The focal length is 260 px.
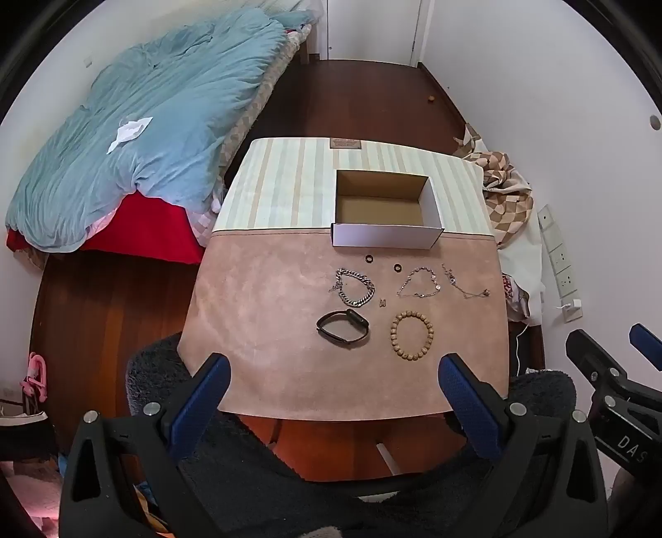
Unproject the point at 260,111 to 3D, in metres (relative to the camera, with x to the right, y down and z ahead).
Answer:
(-0.244, -0.571, 0.690)

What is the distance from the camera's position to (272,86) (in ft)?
2.501

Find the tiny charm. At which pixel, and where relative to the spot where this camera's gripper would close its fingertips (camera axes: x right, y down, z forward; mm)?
(383, 303), offset (80, 1, 267)

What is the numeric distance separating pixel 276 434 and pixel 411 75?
2640 millimetres

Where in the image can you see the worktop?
(257, 373)

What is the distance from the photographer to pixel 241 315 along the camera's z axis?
1.274 feet

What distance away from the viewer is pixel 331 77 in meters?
1.535

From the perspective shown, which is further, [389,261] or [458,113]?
[458,113]

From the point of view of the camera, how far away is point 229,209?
46.8cm

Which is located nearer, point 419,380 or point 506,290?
point 419,380

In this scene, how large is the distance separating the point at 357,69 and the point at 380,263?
85.17 inches

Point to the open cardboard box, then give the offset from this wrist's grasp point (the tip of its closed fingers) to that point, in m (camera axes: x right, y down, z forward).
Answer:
(383, 205), offset (0.097, -0.180, 0.339)

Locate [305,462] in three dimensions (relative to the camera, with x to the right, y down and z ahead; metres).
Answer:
(-0.090, 0.585, 0.661)

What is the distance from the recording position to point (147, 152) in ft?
1.191

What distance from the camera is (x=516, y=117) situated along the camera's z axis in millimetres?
739

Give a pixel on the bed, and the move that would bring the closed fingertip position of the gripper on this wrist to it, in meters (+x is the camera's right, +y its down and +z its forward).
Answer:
(137,137), offset (-0.418, -0.342, 0.223)

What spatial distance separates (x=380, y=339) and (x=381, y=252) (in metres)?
0.149

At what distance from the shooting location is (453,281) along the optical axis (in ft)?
1.359

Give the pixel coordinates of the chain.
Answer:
(355, 287)

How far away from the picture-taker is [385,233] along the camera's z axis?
0.391 metres

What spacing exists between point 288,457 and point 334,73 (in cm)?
244.8

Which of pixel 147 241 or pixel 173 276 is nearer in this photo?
pixel 147 241
